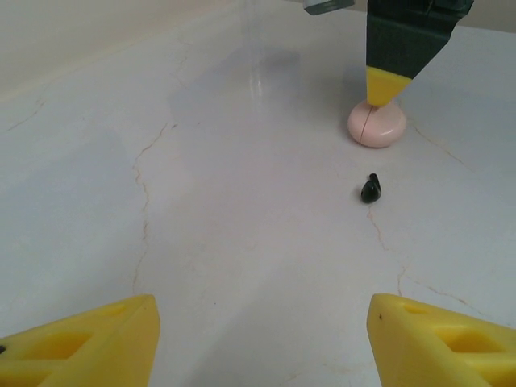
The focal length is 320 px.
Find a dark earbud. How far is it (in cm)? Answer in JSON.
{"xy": [372, 189], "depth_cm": 23.4}
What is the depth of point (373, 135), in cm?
27.5
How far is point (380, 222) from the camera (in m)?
0.226
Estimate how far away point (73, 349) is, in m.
0.073
